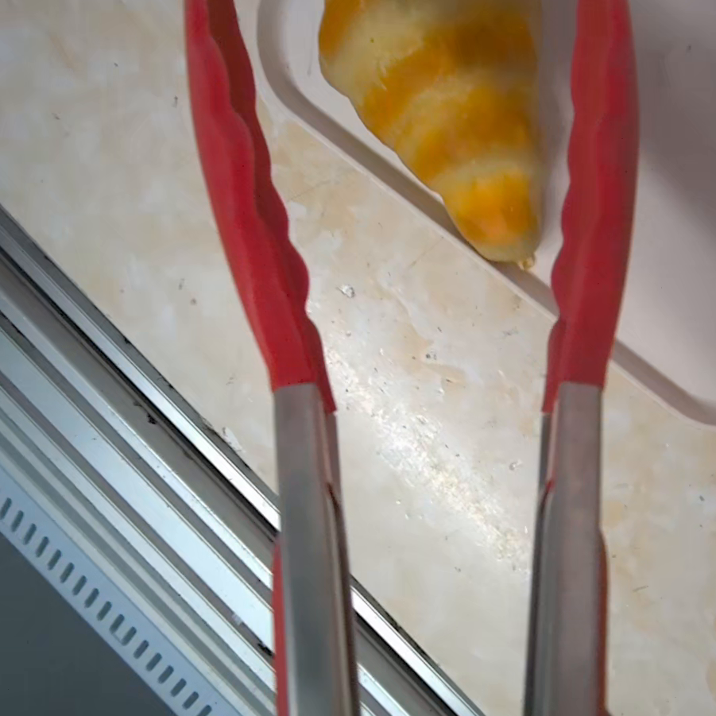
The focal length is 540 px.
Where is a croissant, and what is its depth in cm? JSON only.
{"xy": [427, 28], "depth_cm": 17.8}
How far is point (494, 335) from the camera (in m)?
0.244
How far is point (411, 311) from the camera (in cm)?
25.0
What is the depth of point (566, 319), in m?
0.081
